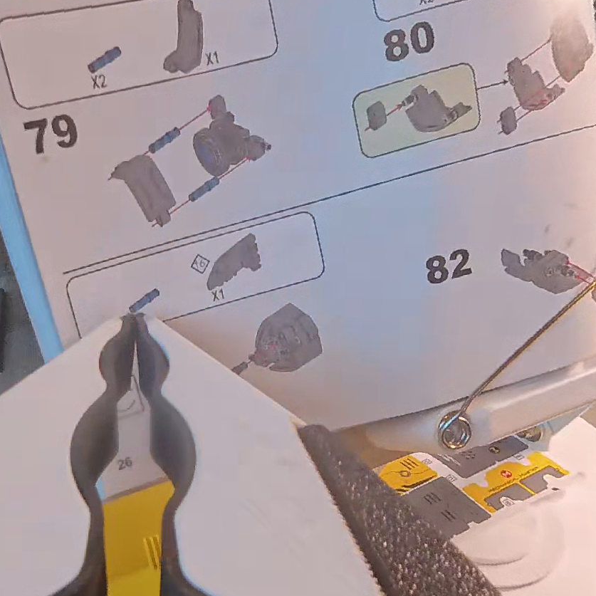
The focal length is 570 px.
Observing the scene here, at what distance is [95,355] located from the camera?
108 millimetres

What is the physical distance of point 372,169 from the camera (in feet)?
0.560

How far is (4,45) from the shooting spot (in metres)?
0.125

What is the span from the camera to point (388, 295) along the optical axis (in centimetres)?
17.4

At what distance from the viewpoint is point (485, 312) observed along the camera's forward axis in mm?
183

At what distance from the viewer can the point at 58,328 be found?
13.7 centimetres

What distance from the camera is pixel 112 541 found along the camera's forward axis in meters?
0.278
